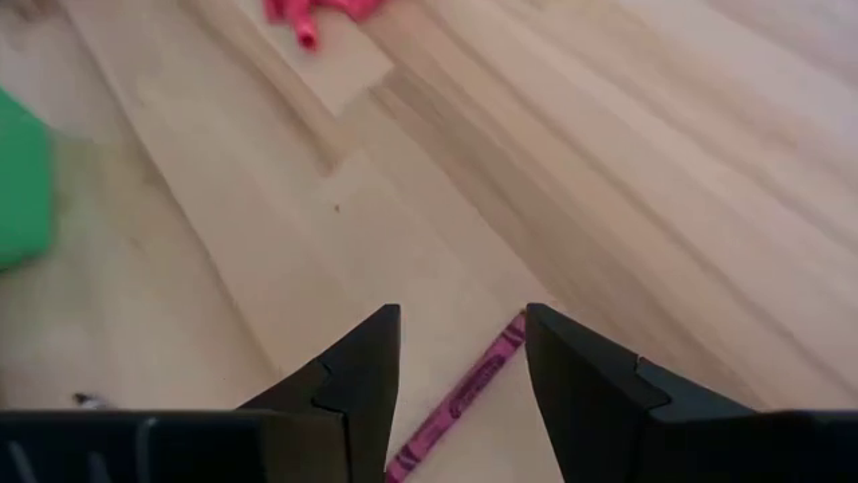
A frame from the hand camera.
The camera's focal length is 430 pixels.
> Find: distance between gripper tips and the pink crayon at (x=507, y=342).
2.7 inches
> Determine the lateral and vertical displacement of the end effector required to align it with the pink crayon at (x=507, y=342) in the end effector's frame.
0.9 inches right and 1.6 inches down
